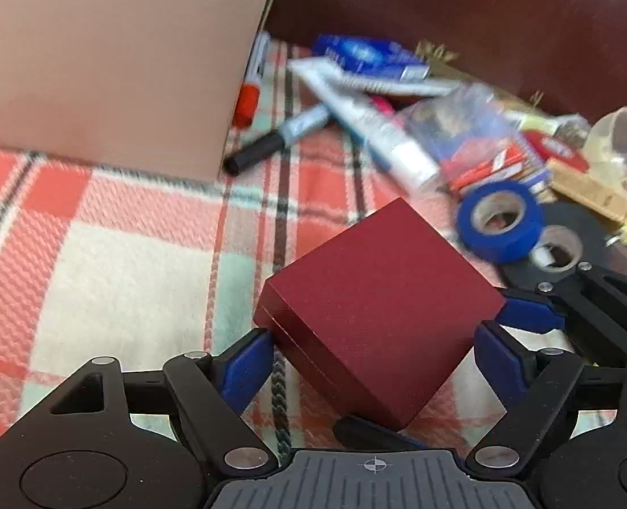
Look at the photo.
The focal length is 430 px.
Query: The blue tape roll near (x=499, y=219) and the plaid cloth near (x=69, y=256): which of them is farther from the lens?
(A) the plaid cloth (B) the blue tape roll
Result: B
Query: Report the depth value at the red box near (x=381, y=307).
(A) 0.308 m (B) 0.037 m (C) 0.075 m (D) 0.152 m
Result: D
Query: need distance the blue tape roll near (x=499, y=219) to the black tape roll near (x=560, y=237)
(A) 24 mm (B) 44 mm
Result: B
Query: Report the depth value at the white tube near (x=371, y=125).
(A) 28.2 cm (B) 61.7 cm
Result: A
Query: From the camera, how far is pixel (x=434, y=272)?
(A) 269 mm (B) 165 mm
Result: B
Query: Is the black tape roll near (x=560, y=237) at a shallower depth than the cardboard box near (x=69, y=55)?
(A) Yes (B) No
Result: B
